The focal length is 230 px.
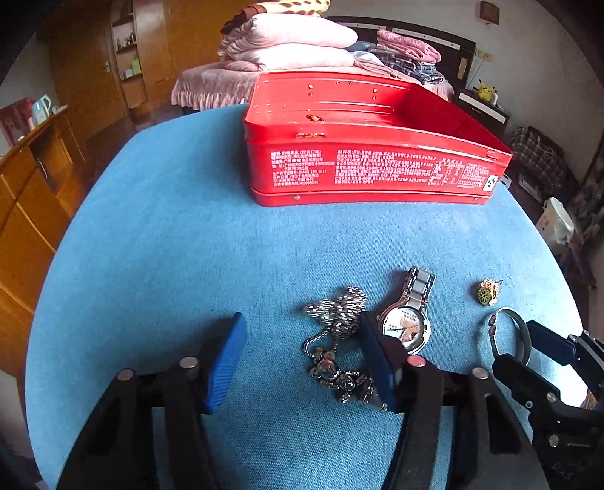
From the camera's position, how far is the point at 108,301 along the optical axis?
121mm

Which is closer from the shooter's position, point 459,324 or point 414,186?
point 459,324

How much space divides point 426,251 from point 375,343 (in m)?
0.093

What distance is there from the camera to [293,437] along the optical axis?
0.085 meters

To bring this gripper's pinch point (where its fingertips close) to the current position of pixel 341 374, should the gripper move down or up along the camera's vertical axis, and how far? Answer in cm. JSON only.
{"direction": "down", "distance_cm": 2.3}

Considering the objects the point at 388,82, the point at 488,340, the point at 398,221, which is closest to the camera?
the point at 488,340

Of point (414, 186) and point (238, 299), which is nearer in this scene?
point (238, 299)

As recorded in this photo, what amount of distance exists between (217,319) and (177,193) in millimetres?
131

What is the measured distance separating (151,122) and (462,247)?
3386mm

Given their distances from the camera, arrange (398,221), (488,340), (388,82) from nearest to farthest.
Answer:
1. (488,340)
2. (398,221)
3. (388,82)

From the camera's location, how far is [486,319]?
4.54 inches

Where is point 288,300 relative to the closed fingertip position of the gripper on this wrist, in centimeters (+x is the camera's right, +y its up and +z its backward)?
(-0.7, 1.0, 0.3)

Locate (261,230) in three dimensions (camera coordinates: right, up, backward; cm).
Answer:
(-2.8, 1.8, -15.7)

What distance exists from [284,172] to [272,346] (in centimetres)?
10.8

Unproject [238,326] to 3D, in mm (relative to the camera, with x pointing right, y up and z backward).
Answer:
(-30, -33, -101)

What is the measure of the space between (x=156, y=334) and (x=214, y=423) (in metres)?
0.062

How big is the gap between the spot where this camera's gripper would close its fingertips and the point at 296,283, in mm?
20

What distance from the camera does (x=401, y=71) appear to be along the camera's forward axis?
1111 mm

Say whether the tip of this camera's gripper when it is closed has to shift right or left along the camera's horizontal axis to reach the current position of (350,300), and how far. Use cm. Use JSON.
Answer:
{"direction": "right", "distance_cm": 2.6}

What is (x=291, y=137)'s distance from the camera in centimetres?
12.6

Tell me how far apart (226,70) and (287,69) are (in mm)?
375

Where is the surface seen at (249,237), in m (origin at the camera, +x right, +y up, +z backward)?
(-0.036, 0.013, -0.154)

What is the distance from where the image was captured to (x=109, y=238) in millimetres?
155

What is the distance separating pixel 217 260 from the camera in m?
0.143

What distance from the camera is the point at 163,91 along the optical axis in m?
1.989

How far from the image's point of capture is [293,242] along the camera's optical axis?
0.152 metres

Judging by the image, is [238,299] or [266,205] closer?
[238,299]
